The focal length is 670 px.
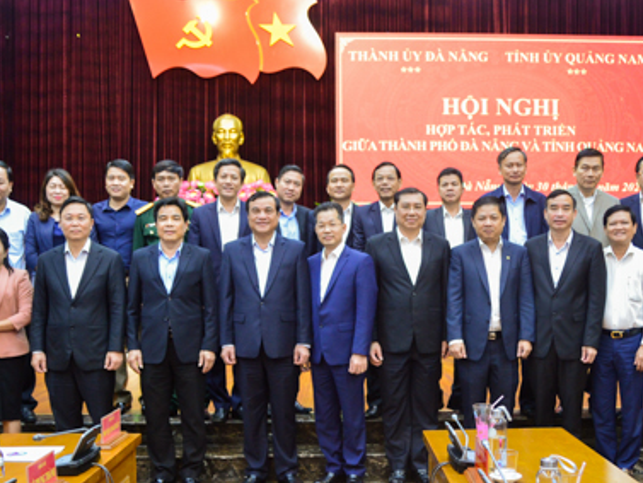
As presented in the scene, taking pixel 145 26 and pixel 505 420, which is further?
pixel 145 26

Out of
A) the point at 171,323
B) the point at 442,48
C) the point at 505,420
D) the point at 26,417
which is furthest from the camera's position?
the point at 442,48

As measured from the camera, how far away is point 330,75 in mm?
6480

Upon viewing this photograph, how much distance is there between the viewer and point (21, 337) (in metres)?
3.17

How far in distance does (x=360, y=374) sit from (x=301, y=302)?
429mm

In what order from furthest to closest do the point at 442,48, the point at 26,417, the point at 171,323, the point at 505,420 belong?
1. the point at 442,48
2. the point at 26,417
3. the point at 171,323
4. the point at 505,420

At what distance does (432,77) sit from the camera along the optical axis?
6.27 m

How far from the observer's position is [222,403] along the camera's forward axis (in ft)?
11.8

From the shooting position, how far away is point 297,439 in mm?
3530

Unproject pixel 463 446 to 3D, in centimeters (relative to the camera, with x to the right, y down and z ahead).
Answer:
(41, 59, 188)

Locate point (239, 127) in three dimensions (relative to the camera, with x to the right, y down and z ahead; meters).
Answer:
(-0.76, -1.08, 6.38)

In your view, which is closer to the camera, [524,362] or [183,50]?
[524,362]

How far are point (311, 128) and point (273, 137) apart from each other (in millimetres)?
375

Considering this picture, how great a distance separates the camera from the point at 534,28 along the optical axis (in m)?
6.39

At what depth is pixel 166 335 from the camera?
3.06 meters

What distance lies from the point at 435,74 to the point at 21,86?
3.91m

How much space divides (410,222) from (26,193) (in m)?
4.91

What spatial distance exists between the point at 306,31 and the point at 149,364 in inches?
167

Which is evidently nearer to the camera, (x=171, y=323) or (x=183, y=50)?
(x=171, y=323)

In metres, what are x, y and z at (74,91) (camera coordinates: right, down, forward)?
(-2.32, -1.42, 6.55)

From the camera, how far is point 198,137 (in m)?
6.59

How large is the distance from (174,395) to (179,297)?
887mm

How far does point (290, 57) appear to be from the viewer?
21.1 feet
